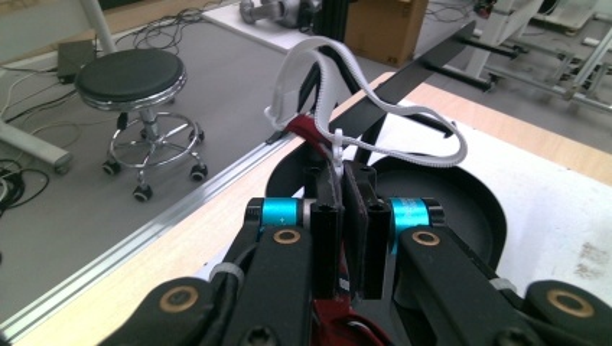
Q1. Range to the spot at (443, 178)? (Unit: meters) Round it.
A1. 0.38 meters

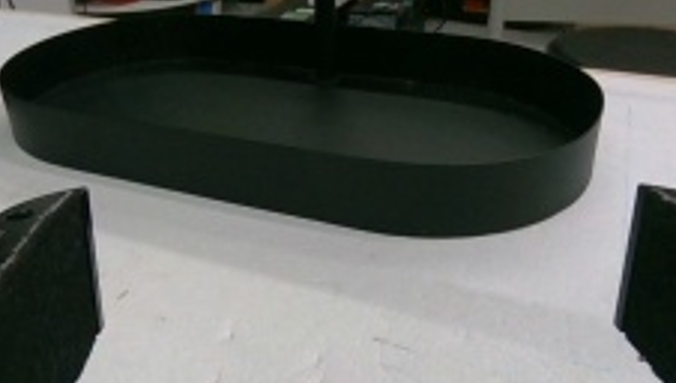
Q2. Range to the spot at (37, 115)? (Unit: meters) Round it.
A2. 0.28 meters

